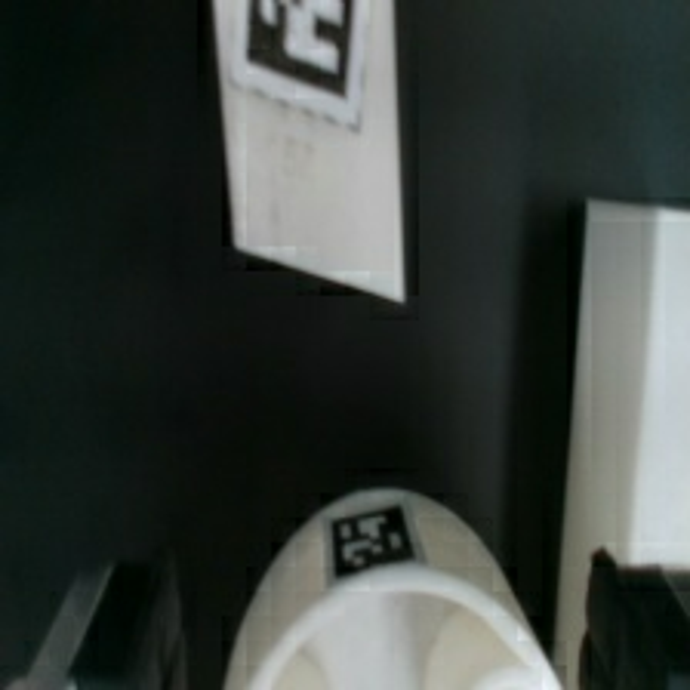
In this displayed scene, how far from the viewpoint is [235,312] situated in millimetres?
134

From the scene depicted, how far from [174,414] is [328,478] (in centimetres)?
4.4

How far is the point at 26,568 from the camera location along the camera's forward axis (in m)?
0.138

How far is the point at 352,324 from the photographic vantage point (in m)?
0.136

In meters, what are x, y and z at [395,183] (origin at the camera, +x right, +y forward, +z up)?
(0.009, 0.098, 0.018)

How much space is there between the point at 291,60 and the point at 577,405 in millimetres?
99

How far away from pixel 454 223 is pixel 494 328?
0.021 meters

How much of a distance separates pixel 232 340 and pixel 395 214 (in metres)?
0.057

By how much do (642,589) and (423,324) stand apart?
7.2 cm

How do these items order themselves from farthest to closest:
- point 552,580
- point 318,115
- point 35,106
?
point 552,580, point 35,106, point 318,115

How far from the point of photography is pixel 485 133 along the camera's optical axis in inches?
5.26

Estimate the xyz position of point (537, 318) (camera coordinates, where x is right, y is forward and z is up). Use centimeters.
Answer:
(5.4, 14.0, 0.3)

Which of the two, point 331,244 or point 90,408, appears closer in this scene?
point 331,244

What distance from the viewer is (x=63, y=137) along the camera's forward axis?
0.413 feet

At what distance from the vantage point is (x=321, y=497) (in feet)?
0.463

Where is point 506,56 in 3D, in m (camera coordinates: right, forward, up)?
(0.042, 0.132, 0.043)

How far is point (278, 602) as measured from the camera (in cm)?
12.5

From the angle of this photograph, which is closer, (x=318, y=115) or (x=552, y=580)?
(x=318, y=115)

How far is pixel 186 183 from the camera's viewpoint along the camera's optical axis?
0.129m

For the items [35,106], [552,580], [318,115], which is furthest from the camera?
[552,580]

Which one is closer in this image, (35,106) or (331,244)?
(331,244)

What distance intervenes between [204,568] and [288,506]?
26 millimetres

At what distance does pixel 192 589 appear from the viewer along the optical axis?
14.1 cm
